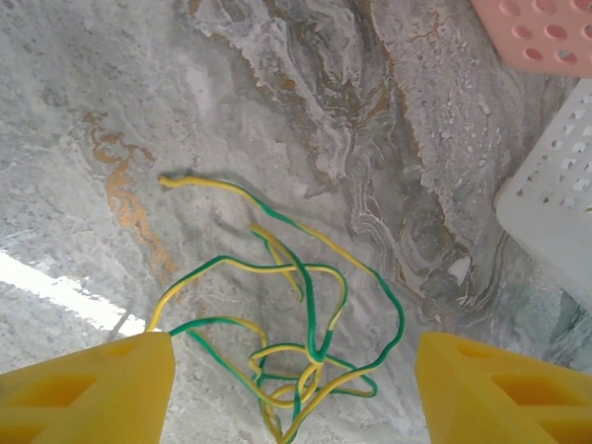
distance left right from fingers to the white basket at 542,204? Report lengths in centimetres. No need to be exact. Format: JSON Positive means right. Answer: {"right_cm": 13}
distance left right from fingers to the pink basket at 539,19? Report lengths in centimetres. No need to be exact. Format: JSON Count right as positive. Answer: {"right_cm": 10}
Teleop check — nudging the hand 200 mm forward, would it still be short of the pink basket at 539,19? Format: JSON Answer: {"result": false}
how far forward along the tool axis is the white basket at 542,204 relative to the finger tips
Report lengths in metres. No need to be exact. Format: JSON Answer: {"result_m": 0.12}
